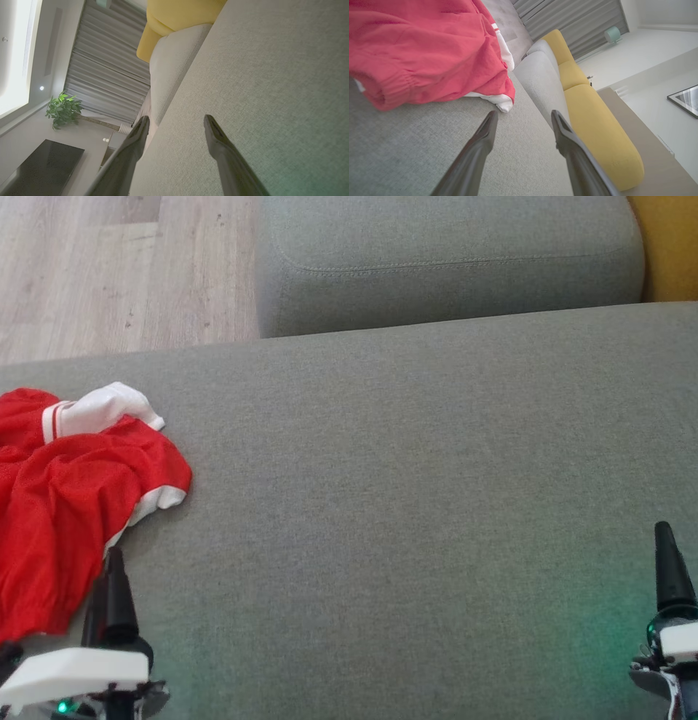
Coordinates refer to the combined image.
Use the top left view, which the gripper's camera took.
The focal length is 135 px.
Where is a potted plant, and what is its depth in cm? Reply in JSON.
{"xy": [62, 109], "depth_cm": 281.8}
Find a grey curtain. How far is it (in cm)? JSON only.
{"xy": [109, 74], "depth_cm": 350.5}
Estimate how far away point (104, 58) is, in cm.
332.7
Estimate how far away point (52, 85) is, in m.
3.320
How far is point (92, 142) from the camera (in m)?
2.959
